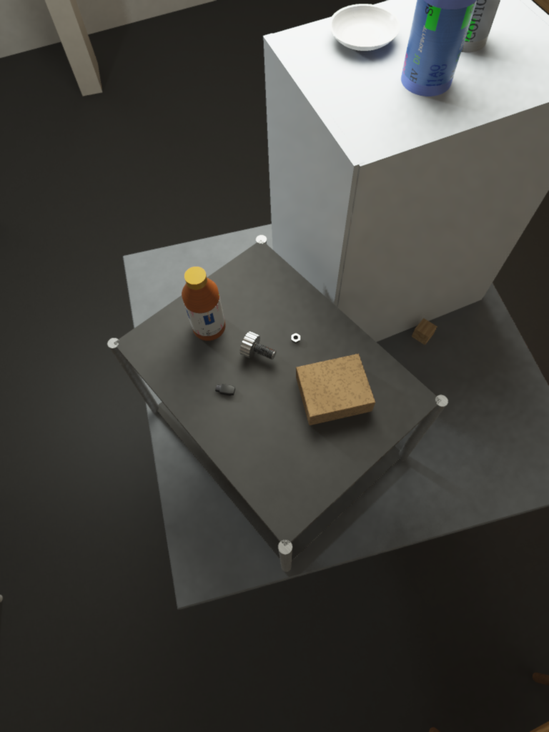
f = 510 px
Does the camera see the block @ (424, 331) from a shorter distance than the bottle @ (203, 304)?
No.
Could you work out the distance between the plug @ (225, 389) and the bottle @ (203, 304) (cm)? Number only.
13.3
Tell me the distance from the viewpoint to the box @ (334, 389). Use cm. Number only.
73.3
